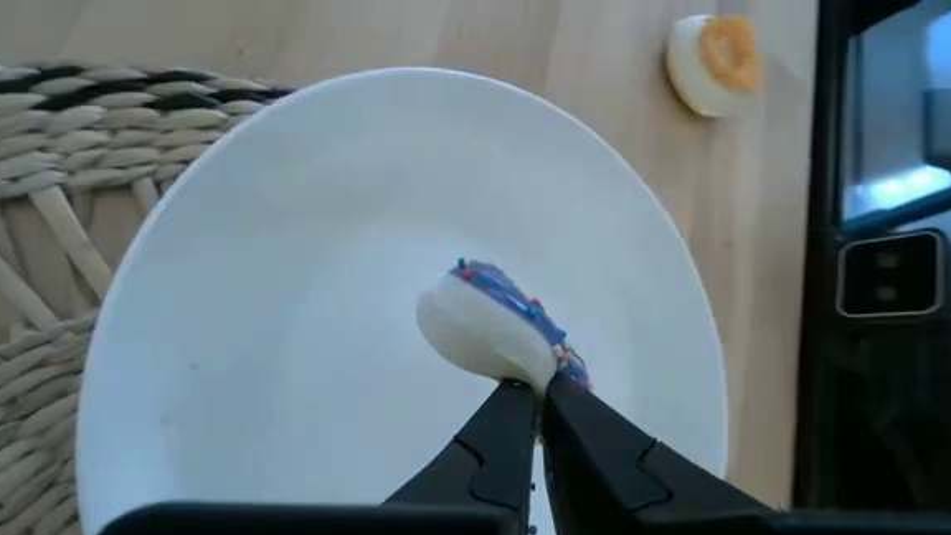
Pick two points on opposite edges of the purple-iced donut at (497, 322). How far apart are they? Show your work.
Physical span ~ 2.0 cm
Edges: (477, 374), (538, 300)
Span in the image = sqrt((538 - 477)**2 + (374 - 300)**2) = 96 px
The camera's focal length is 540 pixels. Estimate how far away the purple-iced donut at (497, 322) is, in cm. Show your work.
Depth = focal length * physical span / span in the image = 540 * 2.0 / 96 = 11.2 cm
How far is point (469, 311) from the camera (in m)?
0.108
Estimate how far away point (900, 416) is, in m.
0.259
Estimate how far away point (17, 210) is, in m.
0.127
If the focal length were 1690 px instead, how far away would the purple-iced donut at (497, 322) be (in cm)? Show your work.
Depth = focal length * physical span / span in the image = 1690 * 2.0 / 96 = 35.2 cm
